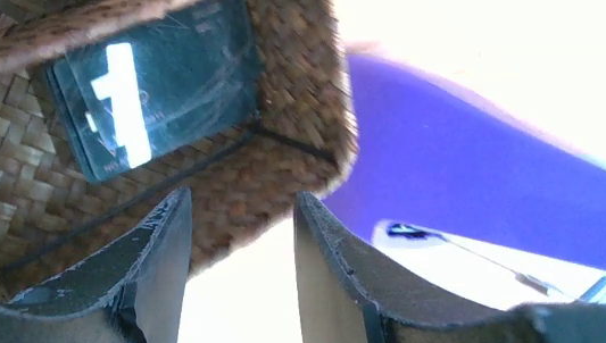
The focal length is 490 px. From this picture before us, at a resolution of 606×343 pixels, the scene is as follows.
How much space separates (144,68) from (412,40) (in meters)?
0.208

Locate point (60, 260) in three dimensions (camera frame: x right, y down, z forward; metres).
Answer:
(-0.108, 0.040, 0.210)

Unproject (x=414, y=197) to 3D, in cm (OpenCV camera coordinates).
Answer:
(5.4, 1.2, 25.3)

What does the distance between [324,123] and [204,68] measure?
6.1 centimetres

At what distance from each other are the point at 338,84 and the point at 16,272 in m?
0.162

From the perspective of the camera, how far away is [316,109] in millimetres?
225

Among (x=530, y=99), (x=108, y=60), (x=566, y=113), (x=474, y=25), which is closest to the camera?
(x=108, y=60)

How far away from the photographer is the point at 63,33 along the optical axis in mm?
132

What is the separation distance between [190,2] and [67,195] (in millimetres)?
119

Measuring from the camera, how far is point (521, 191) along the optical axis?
0.224m

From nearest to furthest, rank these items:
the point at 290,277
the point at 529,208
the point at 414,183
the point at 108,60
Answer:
the point at 108,60 < the point at 529,208 < the point at 414,183 < the point at 290,277

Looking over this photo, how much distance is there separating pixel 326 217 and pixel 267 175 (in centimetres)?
11.3

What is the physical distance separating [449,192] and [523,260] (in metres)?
0.042

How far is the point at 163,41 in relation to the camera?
20.3 centimetres

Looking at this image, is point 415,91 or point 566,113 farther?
point 566,113

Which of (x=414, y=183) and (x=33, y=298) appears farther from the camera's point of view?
(x=414, y=183)

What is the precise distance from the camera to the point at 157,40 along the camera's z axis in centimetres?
20.1

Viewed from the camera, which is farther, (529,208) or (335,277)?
(529,208)

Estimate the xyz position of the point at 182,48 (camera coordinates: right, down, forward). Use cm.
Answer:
(-5.3, -5.4, 21.0)

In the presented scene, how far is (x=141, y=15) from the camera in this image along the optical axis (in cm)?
14.0

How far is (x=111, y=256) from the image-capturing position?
9.0 centimetres

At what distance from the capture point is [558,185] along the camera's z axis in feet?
0.709

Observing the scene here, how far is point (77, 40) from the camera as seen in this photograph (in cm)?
13.1
